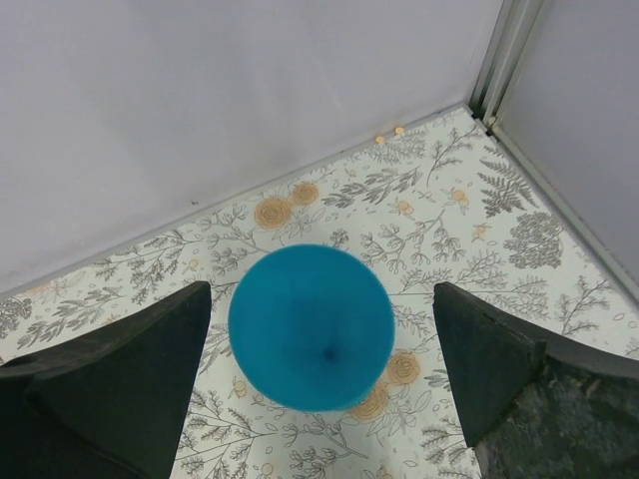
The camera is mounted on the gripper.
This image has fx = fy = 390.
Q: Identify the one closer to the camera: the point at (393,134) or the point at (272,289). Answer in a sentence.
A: It's the point at (272,289).
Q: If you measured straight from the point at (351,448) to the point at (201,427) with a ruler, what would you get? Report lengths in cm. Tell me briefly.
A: roughly 12.8 cm
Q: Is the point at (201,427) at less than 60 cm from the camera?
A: yep
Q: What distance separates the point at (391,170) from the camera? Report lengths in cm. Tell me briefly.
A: About 42.7 cm from the camera.
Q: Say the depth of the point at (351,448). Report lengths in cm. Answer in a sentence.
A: I'd estimate 31.3 cm.
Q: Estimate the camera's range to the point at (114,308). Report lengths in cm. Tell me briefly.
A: Around 38.5 cm.
